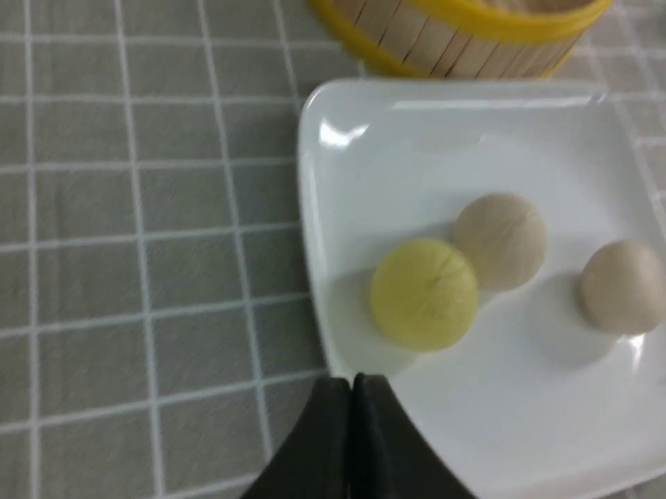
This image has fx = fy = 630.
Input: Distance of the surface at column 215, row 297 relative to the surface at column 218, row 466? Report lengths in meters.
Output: The distance from the surface at column 218, row 466 to the surface at column 215, row 297 is 0.080 m.
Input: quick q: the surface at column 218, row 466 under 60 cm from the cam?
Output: yes
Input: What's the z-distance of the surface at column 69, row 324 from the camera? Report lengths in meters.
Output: In camera coordinates, the surface at column 69, row 324 has a depth of 0.285 m.
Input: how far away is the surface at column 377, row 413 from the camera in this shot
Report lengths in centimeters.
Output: From the viewpoint of this photo, the surface at column 377, row 413 is 9.8 cm away.
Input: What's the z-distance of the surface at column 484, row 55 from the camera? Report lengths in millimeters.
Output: The surface at column 484, row 55 has a depth from the camera of 381 mm.
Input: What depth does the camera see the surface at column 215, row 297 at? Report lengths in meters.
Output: The estimated depth of the surface at column 215, row 297 from the camera is 0.312 m.
